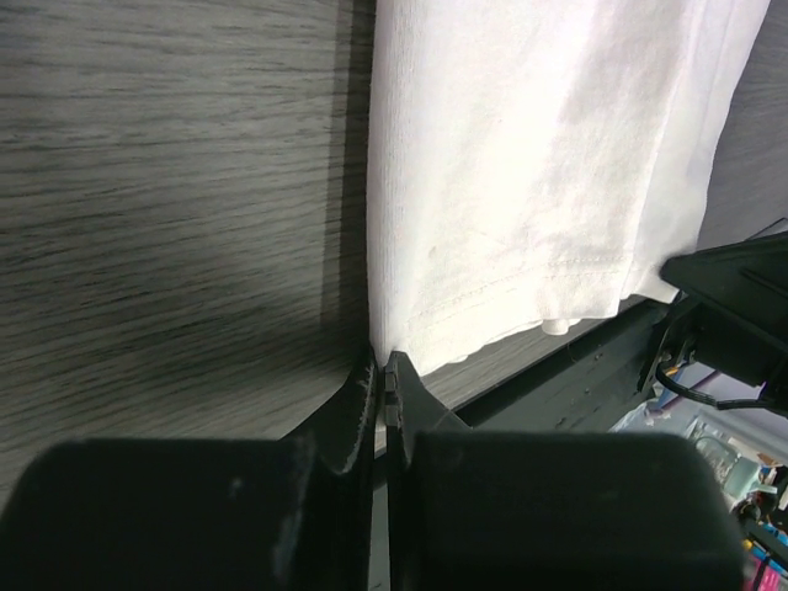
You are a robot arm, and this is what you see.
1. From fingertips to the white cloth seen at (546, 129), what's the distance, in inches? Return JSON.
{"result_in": 3.6}
